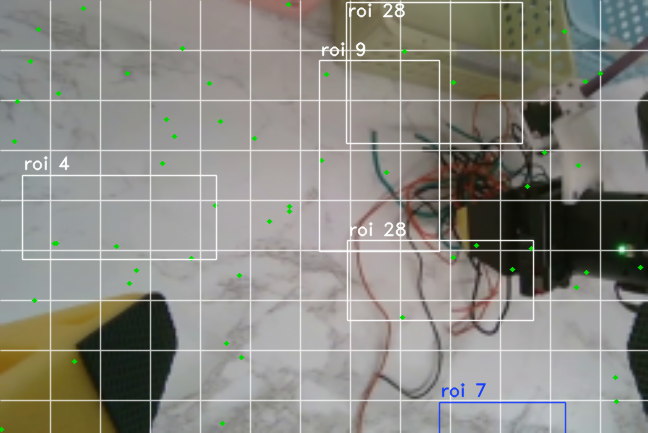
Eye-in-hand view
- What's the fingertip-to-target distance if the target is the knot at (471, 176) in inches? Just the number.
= 13.1
